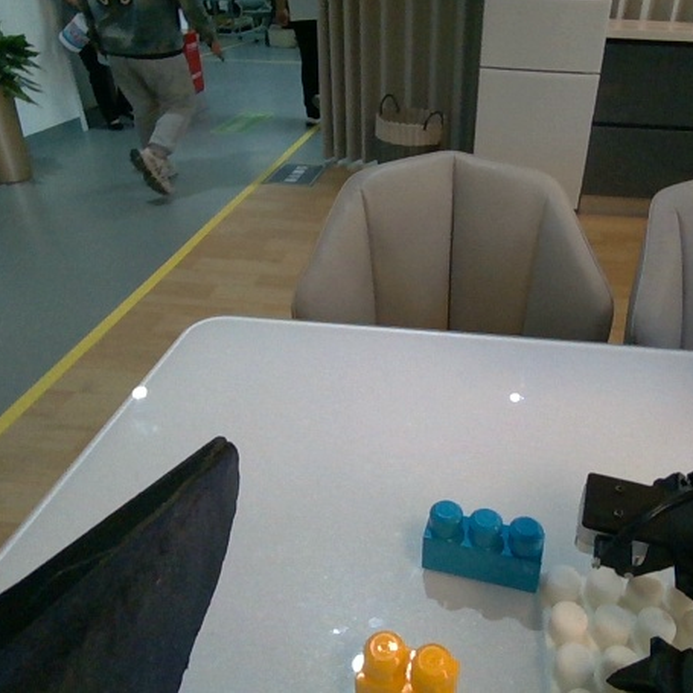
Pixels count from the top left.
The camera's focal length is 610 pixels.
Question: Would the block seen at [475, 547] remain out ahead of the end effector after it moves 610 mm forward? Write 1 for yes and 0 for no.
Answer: 0

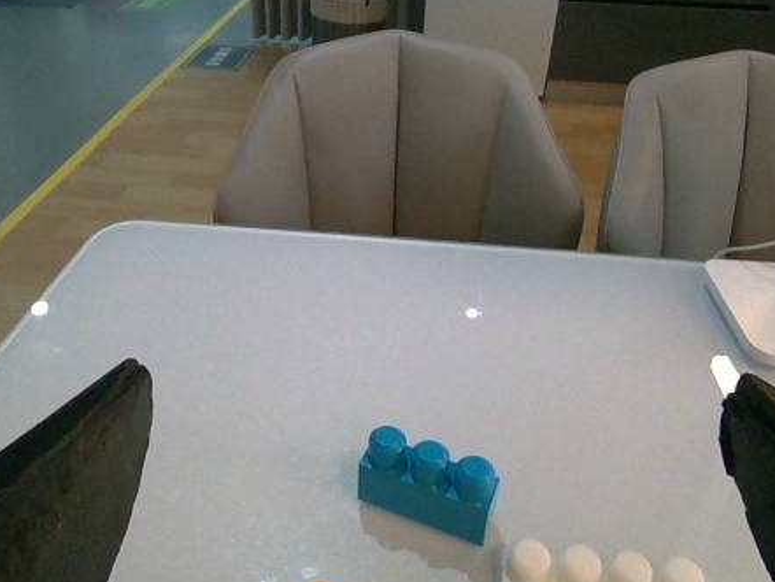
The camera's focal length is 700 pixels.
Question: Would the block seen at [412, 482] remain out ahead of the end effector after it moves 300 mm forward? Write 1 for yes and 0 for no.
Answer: 0

